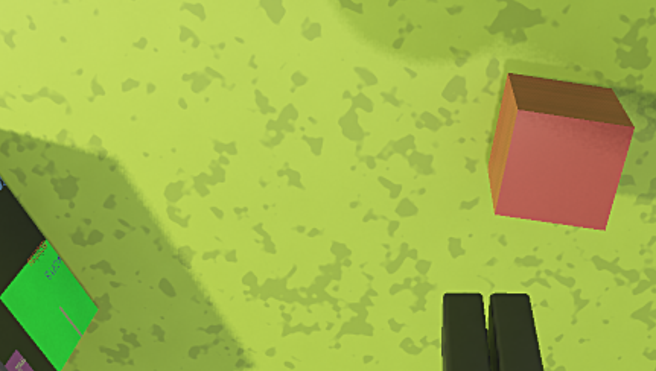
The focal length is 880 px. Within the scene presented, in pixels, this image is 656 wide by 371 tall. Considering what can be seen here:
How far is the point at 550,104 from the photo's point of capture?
21.4cm

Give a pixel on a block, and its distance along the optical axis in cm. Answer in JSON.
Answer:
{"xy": [557, 152], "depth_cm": 21.1}

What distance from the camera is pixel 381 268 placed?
26.3 cm

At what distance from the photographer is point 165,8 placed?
0.236 m

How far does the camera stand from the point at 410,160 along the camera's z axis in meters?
0.247

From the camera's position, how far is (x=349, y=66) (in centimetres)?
23.7

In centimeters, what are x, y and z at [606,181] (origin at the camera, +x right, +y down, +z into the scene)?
(6.9, -0.1, 21.3)

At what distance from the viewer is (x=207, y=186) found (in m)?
0.257

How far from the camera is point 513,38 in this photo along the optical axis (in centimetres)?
22.9

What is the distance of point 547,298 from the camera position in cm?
26.2
